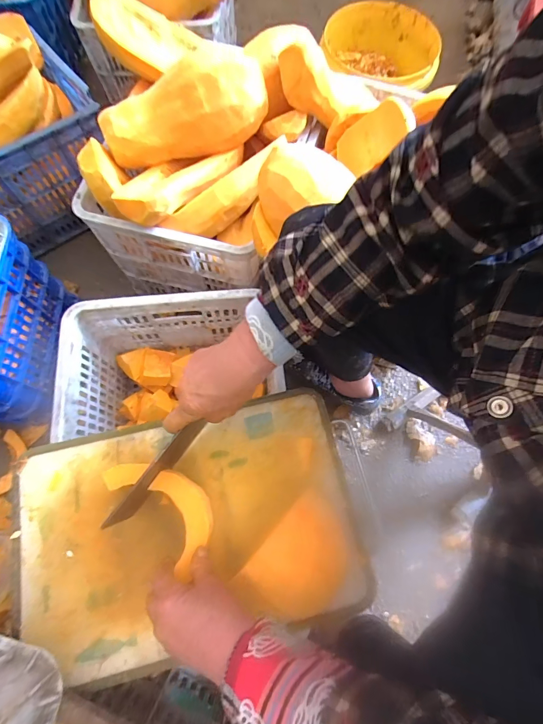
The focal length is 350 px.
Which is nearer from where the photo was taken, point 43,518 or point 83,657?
point 83,657

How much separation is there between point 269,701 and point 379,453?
1.879 feet

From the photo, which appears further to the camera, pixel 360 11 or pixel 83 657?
pixel 360 11

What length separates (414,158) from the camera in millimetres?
267

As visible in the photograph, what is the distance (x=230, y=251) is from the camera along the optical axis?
61.3 cm

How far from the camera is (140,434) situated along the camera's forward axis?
51.4 cm

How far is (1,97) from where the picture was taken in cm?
70.4

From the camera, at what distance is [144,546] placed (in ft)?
1.512

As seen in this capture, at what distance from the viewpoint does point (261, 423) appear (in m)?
0.514

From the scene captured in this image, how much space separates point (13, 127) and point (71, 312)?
45.6cm

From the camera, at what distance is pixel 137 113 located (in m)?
0.612

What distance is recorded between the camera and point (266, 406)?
0.523 metres

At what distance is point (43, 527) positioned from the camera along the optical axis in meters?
0.465

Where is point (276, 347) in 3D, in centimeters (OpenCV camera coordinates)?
(0.5, -1.5, 35.7)

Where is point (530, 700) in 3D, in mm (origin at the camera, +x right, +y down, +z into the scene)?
(198, 260, 268)

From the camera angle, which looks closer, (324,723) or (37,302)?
(324,723)

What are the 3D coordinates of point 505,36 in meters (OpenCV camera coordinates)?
(0.824, -1.149, 1.232)

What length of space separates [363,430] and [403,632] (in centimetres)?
38.5

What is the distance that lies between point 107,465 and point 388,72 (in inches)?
49.74

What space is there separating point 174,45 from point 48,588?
3.214ft

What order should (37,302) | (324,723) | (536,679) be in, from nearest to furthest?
(324,723) → (536,679) → (37,302)

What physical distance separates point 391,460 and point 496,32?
1.528m

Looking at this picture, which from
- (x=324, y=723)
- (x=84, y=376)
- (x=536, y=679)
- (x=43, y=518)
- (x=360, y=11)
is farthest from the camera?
(x=360, y=11)
